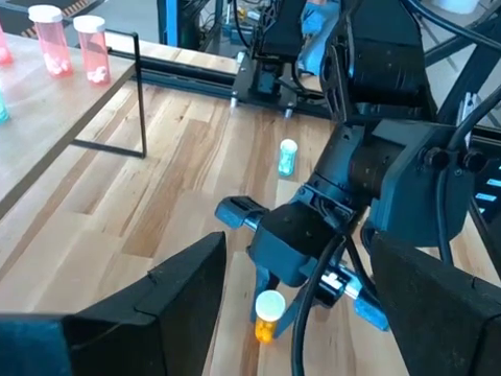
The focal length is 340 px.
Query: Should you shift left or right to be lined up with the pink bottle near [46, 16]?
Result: left
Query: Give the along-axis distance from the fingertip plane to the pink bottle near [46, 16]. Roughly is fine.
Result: 26 centimetres
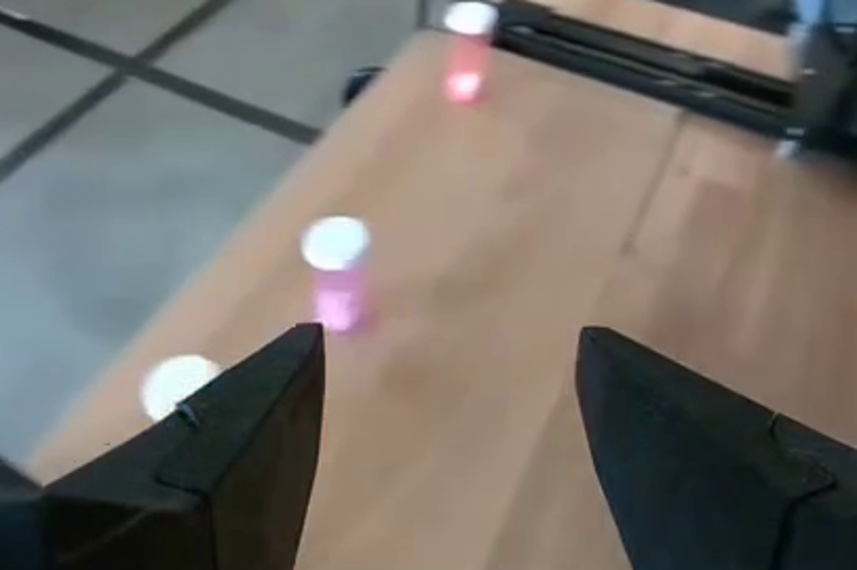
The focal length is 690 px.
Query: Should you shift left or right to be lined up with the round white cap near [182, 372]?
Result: left
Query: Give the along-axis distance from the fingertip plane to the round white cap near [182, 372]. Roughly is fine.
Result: 13 centimetres
